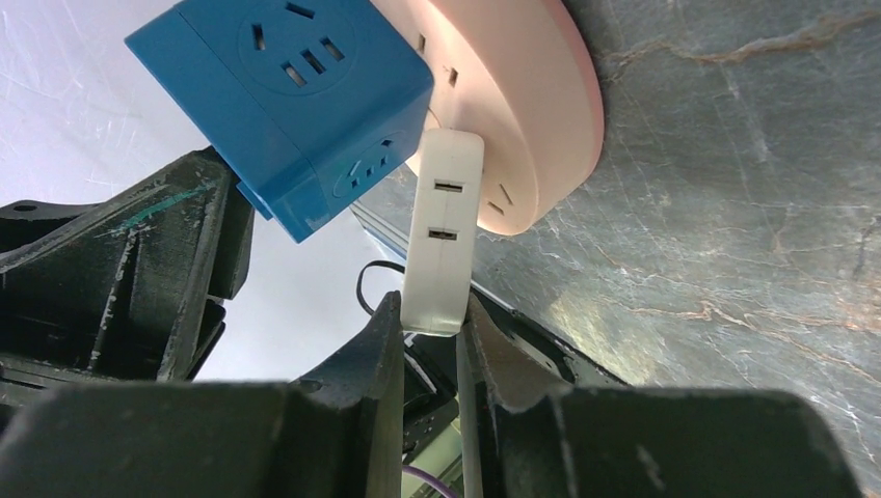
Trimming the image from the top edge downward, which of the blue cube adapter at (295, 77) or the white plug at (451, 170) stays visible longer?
the white plug
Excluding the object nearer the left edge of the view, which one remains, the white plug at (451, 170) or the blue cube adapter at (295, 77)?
the white plug
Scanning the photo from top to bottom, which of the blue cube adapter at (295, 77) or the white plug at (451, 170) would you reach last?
the white plug
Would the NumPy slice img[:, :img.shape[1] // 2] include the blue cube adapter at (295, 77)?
yes
